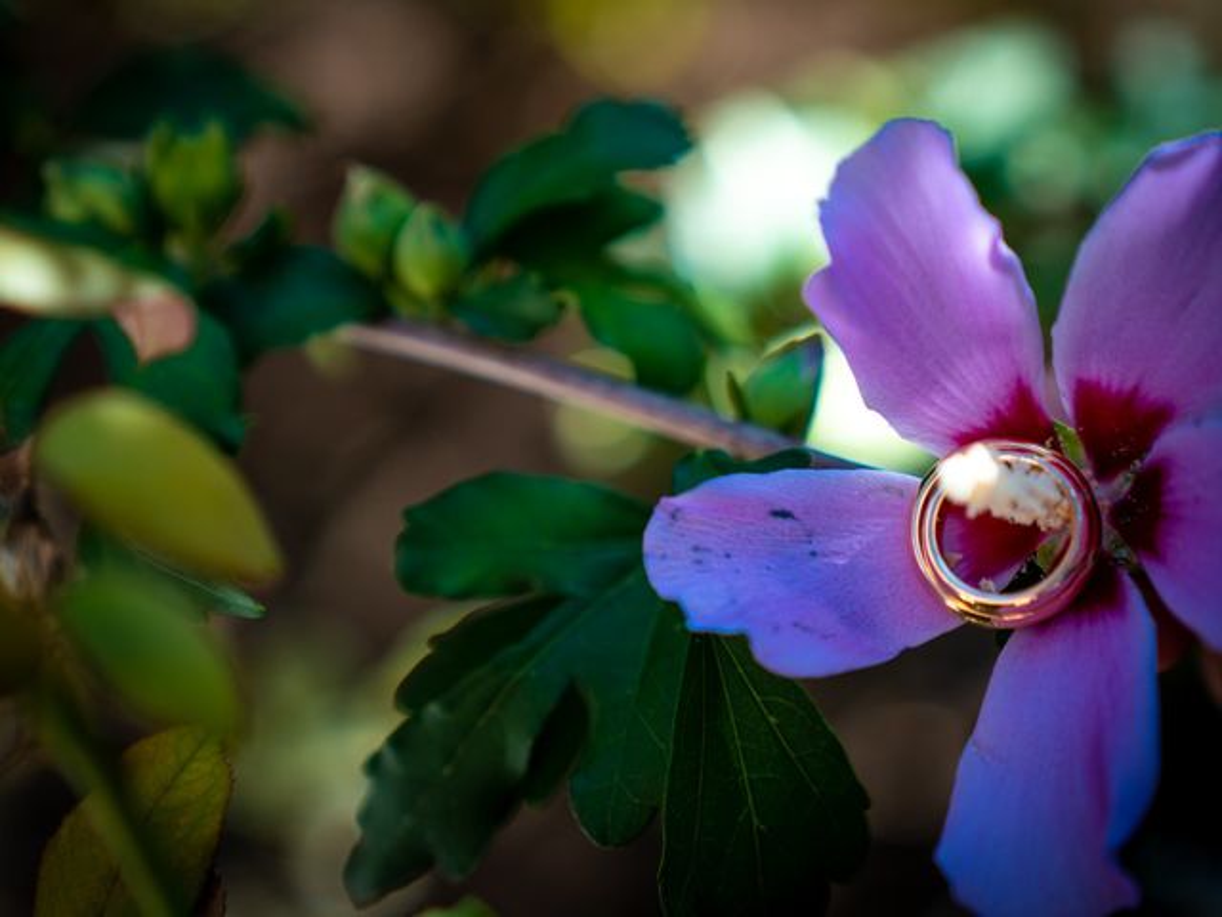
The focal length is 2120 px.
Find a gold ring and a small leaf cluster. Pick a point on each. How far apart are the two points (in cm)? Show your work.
Gold ring: pixel (1060, 564), depth: about 22.6 cm
Small leaf cluster: pixel (598, 711), depth: about 26.6 cm
Offset across the image: about 5.4 cm
Depth offset = 26.6 - 22.6 = 4.0 cm
Straight-line distance = sqrt(offset across the image^2 + depth offset^2) = sqrt(5.4^2 + 4.0^2) = 6.7 cm
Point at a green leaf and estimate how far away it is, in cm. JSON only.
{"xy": [506, 728], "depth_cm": 26.8}
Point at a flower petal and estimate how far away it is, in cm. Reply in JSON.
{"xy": [928, 297], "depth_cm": 23.2}
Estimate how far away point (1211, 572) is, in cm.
21.5
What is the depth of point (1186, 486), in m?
0.221
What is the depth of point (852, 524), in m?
0.235
